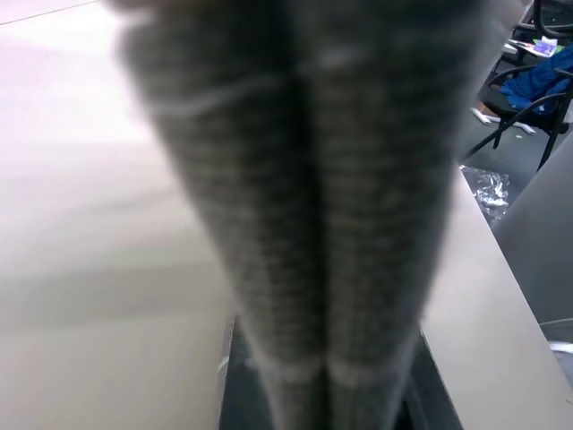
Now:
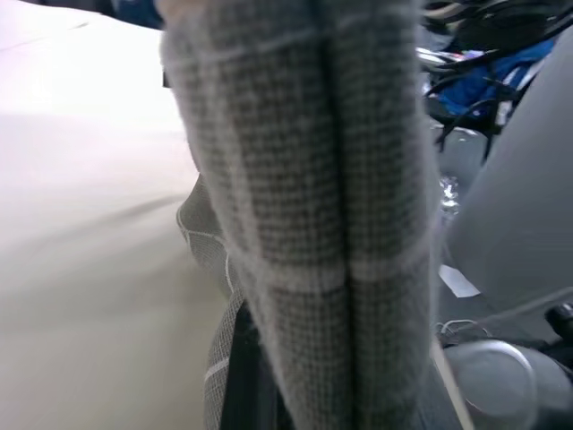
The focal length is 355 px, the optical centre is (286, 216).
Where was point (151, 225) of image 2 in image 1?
hidden
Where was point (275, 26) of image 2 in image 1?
moved
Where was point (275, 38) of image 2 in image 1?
moved
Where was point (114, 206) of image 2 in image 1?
hidden
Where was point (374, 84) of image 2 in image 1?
on the gripper
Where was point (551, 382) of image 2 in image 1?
out of view
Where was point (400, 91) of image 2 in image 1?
on the gripper
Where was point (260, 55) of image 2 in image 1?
moved
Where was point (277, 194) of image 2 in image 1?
moved
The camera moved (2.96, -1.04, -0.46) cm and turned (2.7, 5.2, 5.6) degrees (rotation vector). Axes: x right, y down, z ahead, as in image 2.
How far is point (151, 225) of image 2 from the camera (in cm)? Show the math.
Match in image 1: hidden, so can't triangulate
Depth by eye ≈ 22.3 cm
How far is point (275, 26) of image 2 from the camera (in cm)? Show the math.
Match in image 1: it moved, so can't triangulate
Depth by eye ≈ 4.0 cm
